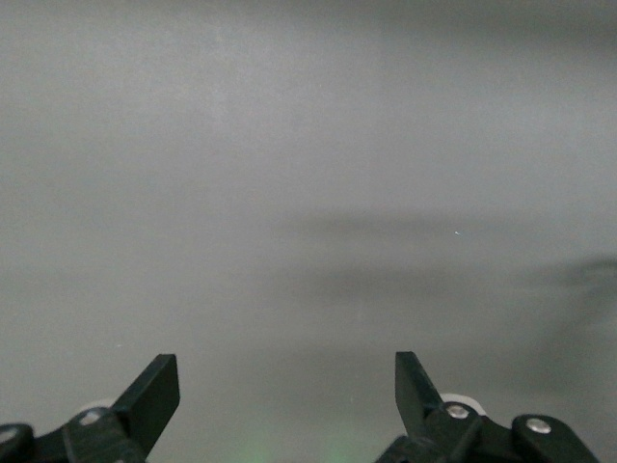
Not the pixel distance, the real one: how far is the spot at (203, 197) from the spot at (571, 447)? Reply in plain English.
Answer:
Estimated: 49.6 centimetres.
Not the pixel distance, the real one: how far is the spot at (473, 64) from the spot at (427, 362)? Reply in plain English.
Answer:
Estimated: 45.3 centimetres.
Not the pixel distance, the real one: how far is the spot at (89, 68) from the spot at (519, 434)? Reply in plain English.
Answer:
Estimated: 57.4 centimetres.
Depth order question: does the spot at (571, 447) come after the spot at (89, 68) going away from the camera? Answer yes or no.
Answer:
No
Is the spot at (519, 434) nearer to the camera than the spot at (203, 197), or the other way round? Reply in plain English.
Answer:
The spot at (519, 434), by the look of it.
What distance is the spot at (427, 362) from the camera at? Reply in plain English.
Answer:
Roughly 61.2 centimetres.
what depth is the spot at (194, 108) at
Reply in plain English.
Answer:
Depth: 49.4 centimetres.
